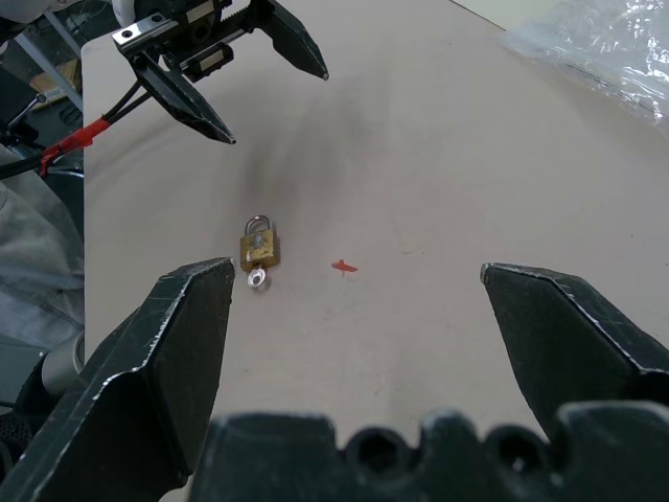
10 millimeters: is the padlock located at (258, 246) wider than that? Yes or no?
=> yes
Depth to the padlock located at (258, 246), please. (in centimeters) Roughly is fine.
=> 26 centimeters
